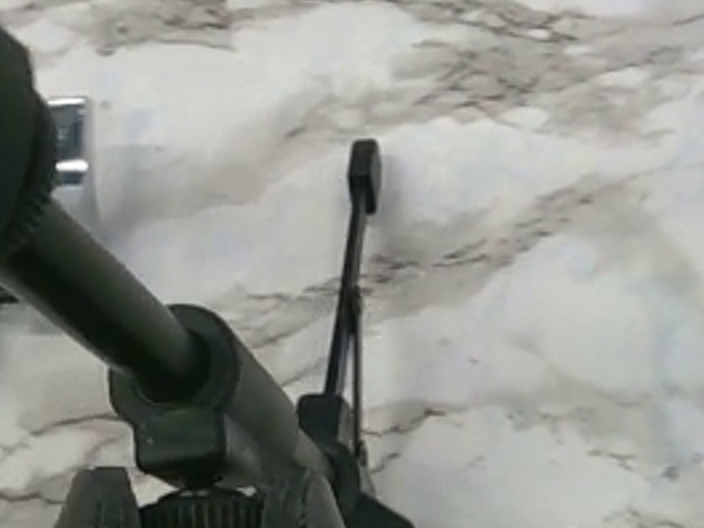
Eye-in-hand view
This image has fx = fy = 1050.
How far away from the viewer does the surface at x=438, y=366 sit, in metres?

about 0.299 m

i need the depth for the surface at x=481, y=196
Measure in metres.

about 0.317 m

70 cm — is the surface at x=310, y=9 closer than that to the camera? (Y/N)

Y

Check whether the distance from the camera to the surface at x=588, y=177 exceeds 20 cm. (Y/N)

Y

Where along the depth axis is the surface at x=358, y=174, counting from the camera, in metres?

about 0.315 m

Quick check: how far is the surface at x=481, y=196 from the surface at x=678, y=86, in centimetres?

about 6.5 cm

